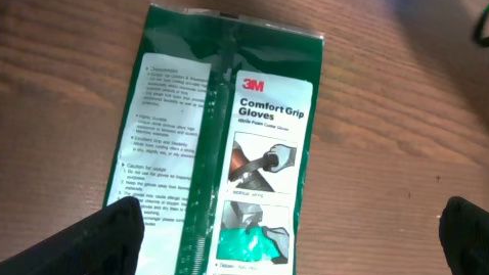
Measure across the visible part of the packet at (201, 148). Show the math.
Physical span ~ 13.3 cm
Edges: (118, 138), (306, 162)
Apparent span = sqrt((306 - 118)**2 + (162 - 138)**2) = 190 px
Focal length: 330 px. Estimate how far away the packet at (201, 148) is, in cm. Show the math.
Distance from the camera = focal length * physical span / apparent span = 330 * 13.3 / 190 = 23.1 cm
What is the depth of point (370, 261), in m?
0.279
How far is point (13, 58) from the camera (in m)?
0.218
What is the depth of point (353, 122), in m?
0.299
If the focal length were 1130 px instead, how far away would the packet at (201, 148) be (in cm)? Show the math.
Distance from the camera = focal length * physical span / apparent span = 1130 * 13.3 / 190 = 79.1 cm
